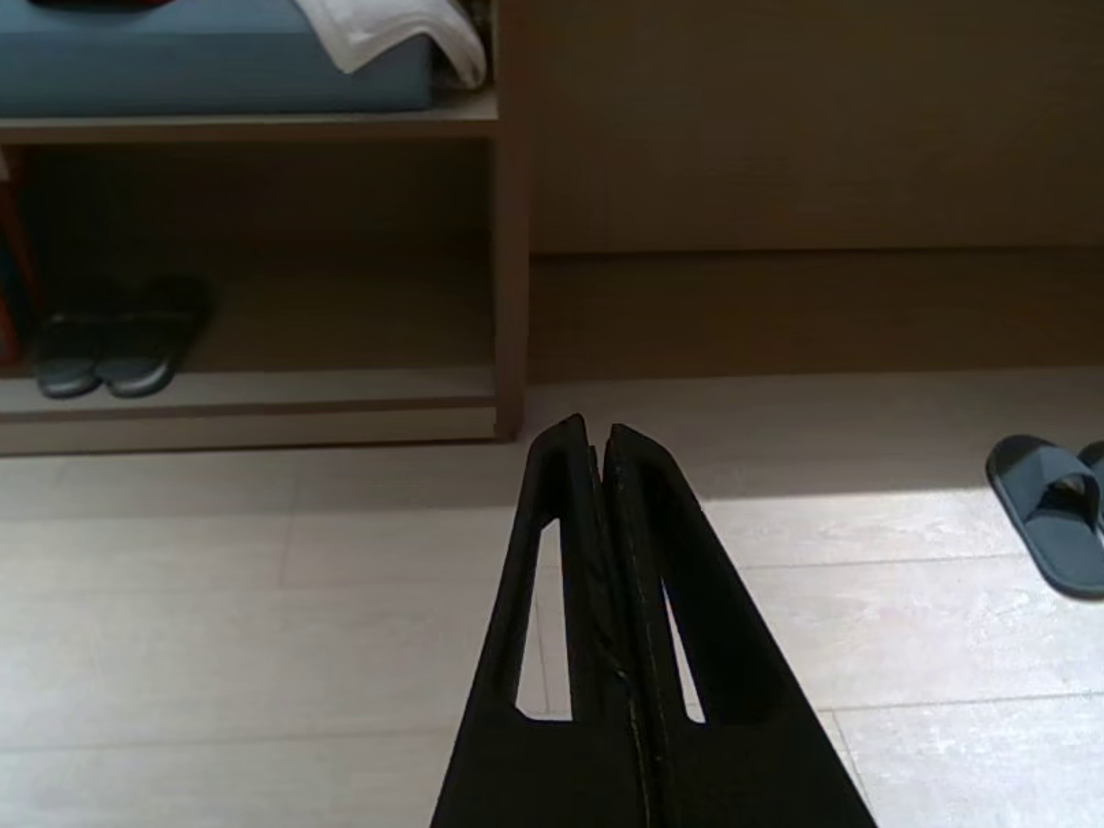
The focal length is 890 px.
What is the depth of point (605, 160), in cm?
149.0
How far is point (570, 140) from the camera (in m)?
1.466
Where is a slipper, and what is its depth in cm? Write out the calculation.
Position in the image: (1045, 483)
Edge pixels: (1021, 536), (1097, 494)
Span in pixels = √((1097 − 1021)² + (536 − 494)²) = 87 px
Physical span ≈ 10.9 cm
Distance from the camera = focal length × physical span / span in pixels = 890 × 10.9 / 87 = 111.5 cm
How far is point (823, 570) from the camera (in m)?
1.032
